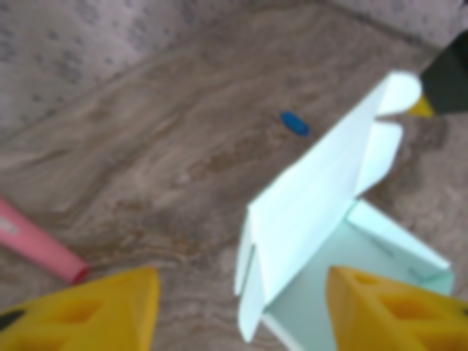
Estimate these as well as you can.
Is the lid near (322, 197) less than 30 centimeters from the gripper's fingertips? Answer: yes
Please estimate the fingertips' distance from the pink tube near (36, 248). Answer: 26.0 centimeters
